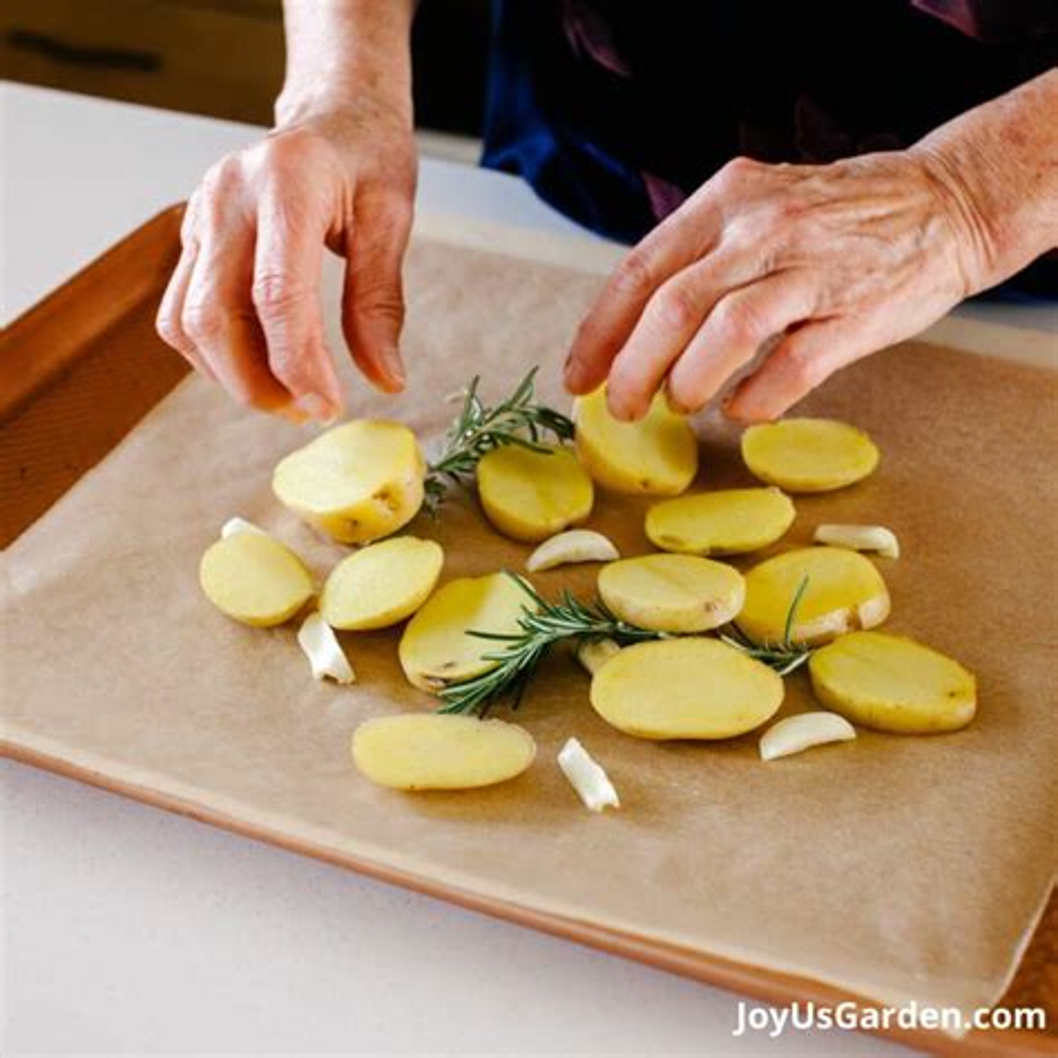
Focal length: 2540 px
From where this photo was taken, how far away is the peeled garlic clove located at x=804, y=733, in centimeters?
around 79.5 centimeters

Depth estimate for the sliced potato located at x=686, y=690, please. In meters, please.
around 0.796 meters

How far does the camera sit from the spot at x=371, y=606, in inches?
around 33.2 inches

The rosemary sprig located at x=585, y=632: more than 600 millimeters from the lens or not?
yes

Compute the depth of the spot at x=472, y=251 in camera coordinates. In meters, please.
around 1.064 meters

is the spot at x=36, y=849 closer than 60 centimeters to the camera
no

